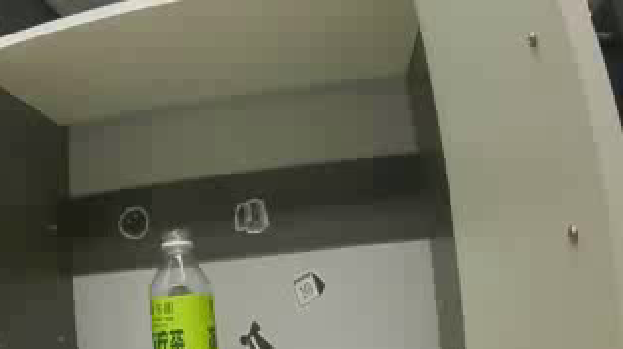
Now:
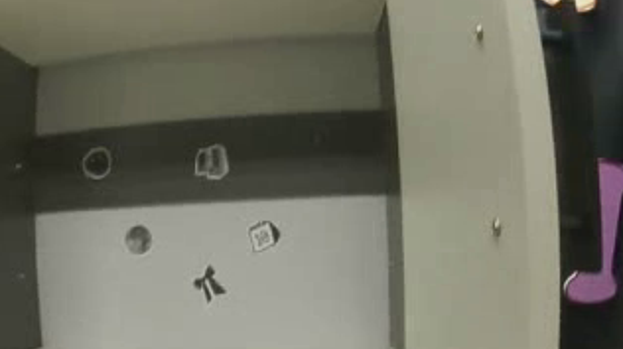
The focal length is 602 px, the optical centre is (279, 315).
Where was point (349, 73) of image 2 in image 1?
[384, 118]
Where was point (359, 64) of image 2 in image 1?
[393, 107]
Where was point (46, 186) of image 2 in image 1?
[82, 248]
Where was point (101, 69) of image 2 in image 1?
[132, 127]
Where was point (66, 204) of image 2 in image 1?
[103, 265]
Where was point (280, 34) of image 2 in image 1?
[309, 82]
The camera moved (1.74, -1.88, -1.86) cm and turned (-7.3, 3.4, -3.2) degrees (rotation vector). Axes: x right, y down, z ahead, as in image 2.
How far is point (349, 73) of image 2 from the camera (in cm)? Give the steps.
In image 1: (384, 118)
Lens distortion: too large to triangulate
Depth by eye ≈ 73.0 cm
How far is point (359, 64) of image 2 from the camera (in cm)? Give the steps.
In image 1: (393, 107)
Lens distortion: too large to triangulate
Depth by eye ≈ 72.5 cm
